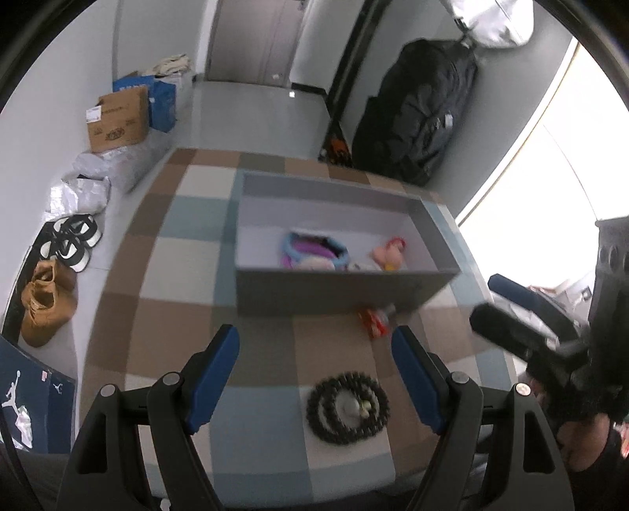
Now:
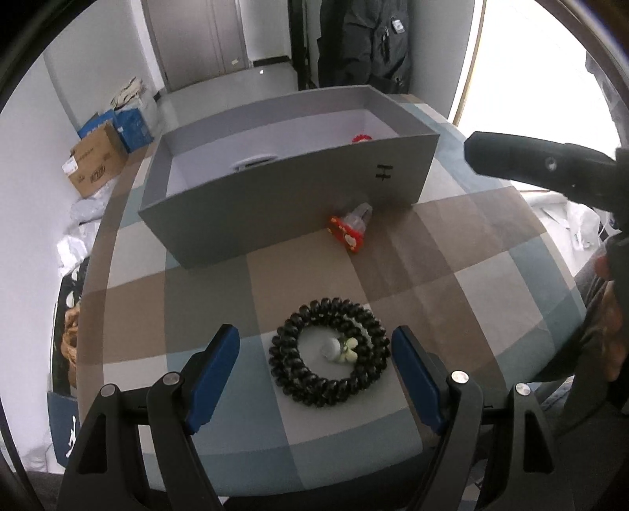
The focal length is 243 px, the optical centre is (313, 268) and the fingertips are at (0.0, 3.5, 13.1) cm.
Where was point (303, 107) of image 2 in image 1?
[364, 200]
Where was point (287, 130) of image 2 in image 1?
[343, 213]
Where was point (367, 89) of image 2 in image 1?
[417, 200]
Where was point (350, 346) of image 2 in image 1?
[365, 406]
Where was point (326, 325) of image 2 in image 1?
[349, 389]
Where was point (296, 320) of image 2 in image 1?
[336, 383]
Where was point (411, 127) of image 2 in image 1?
[442, 257]
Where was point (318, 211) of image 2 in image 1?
[360, 303]
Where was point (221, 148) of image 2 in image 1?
[284, 207]
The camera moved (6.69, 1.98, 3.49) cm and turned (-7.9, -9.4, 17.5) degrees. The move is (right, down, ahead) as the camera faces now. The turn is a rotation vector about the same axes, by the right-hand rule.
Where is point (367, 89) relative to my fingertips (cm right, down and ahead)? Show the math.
In image 1: (417, 200)
Lens distortion: significant, but it mostly cancels in the depth
Corrected for the turn = (417, 200) rotated by (7.9, 9.4, -17.5) degrees = (440, 115)
Shift in x = 440 - 367 = 73 px
Pixels from centre = 440 - 313 = 127 px
Depth = (focal length * move right - pixels from centre * move ahead) / shift = (243 * 6.69 - 127 * 3.49) / 73 = (1625.67 - 443.23) / 73 = 1182.44 / 73 = 16.2 cm
Right of the camera ≈ 4.6 cm
Down from the camera ≈ -15.2 cm
From the fingertips = (right, down, depth) - fingertips = (4.6, -15.2, 16.2) - (0.0, 3.5, 13.1) = (4.6, -18.7, 3.1) cm
Between the fingers? no
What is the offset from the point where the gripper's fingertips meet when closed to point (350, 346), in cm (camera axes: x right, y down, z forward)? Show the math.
In image 1: (365, 406)
Lens distortion: too large to triangulate
Depth by eye ≈ 11.3 cm
Right of the camera ≈ 1.8 cm
Down from the camera ≈ 3.8 cm
From the fingertips = (right, down, depth) - fingertips = (1.8, 3.8, 11.3) - (0.0, 3.5, 13.1) = (1.8, 0.3, -1.8) cm
Between the fingers? yes
